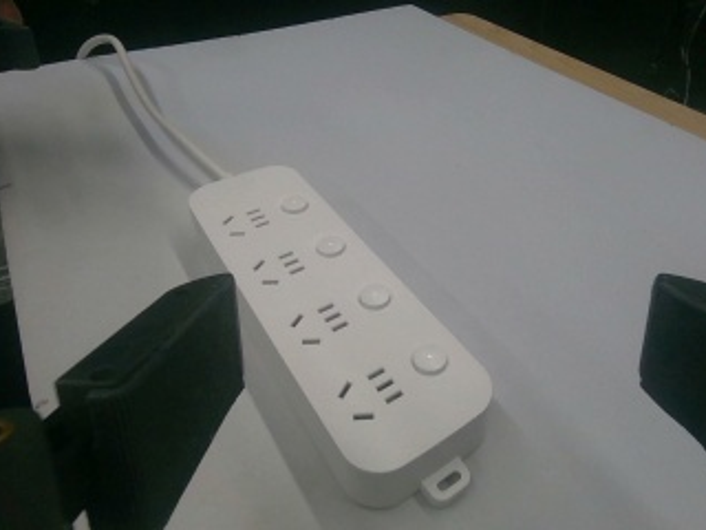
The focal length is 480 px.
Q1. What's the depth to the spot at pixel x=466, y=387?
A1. 18.8 centimetres

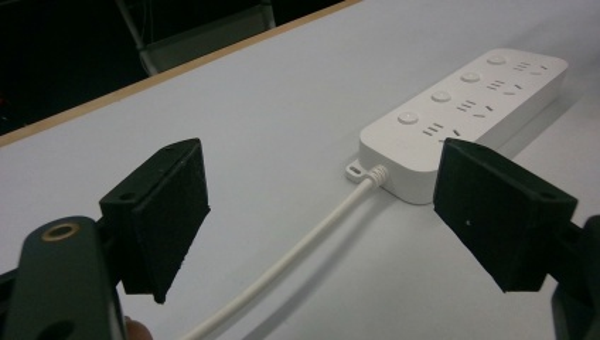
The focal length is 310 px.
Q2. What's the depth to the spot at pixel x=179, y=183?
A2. 8.6 centimetres

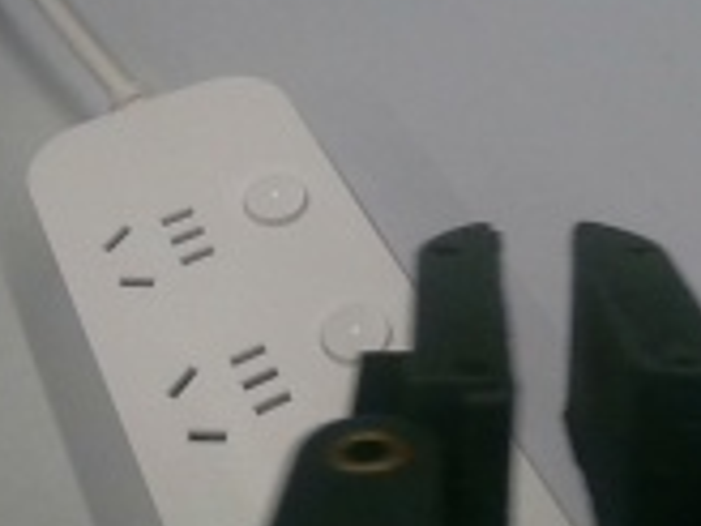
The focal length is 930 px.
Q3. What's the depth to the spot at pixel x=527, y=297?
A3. 24.2 centimetres

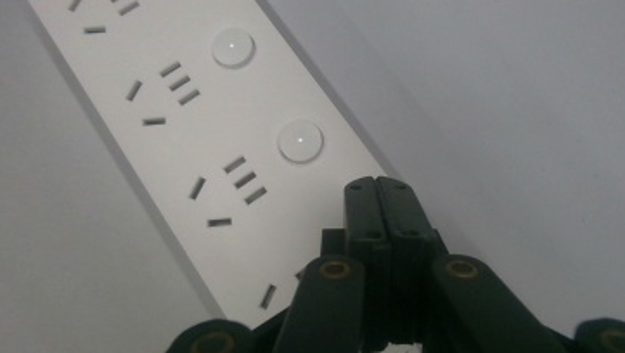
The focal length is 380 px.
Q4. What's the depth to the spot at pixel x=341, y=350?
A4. 5.0 centimetres

